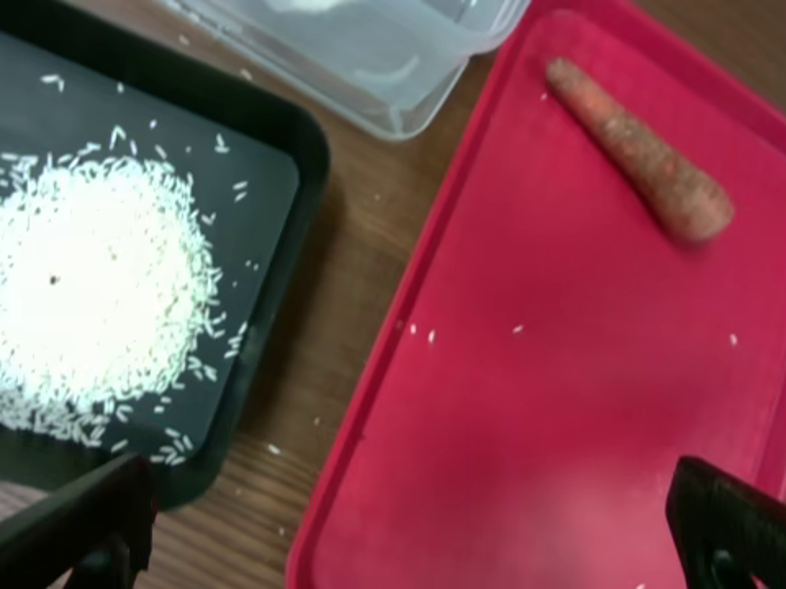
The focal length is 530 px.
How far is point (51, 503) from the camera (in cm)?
7.3
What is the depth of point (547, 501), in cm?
31.4
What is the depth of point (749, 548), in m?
0.074
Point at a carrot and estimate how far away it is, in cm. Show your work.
Pixel: (685, 197)
Edge pixels: (550, 65), (718, 233)
Span in pixels = √((718 − 550)² + (233 − 65)²) = 238 px
Physical span ≈ 14.5 cm
Distance from the camera = focal length × physical span / span in pixels = 530 × 14.5 / 238 = 32.3 cm
